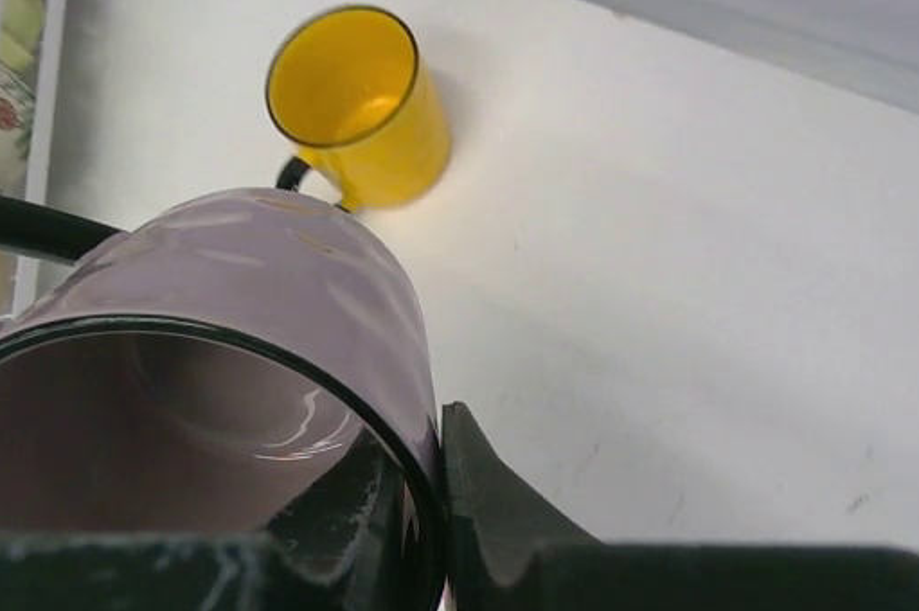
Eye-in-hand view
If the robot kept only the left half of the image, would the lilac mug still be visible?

yes

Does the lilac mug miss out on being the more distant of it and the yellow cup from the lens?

yes

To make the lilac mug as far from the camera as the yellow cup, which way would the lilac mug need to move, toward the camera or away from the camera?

away from the camera

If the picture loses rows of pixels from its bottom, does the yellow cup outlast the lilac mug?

yes

